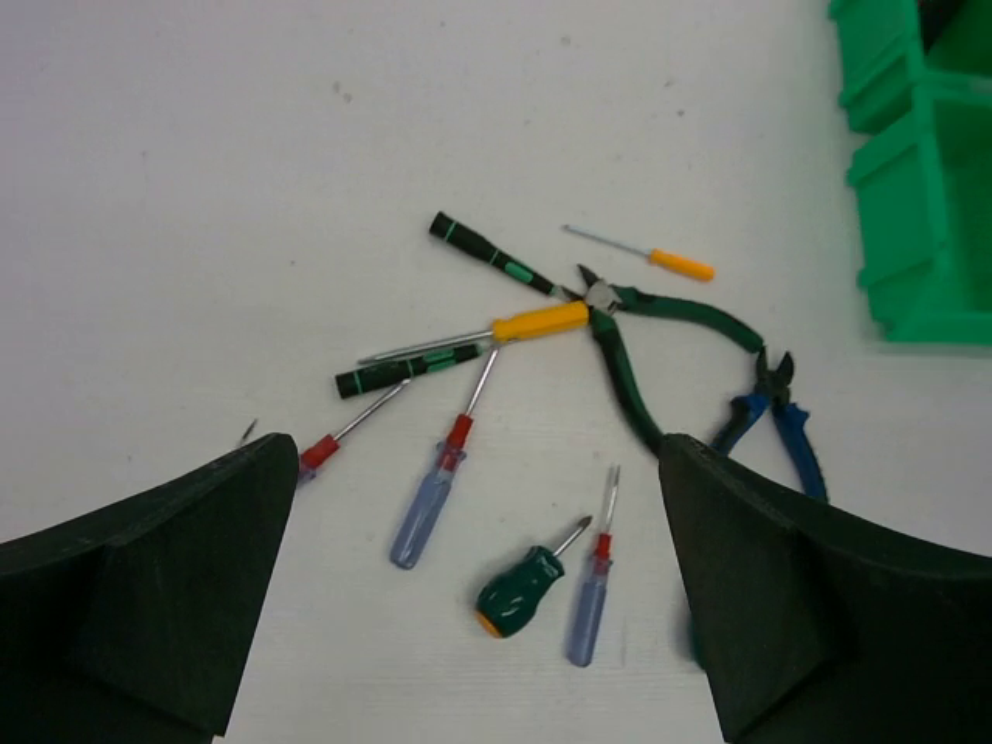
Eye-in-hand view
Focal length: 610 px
Projected onto the approach axis, the distance from the fingertips to the yellow-handled screwdriver at (560, 318) comes to 21.2 centimeters.
To line up with the yellow-handled screwdriver at (560, 318), the gripper must shift right.
